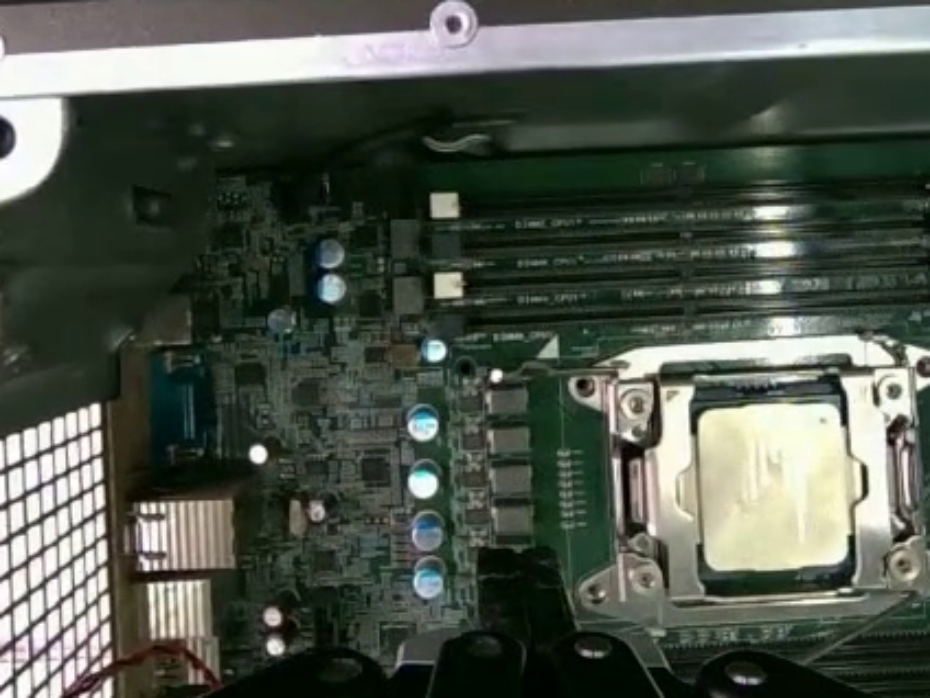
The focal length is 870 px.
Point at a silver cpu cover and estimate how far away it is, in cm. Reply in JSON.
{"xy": [766, 455], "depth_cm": 22.8}
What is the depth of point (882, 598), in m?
0.23
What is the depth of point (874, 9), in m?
0.09
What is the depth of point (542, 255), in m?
0.24
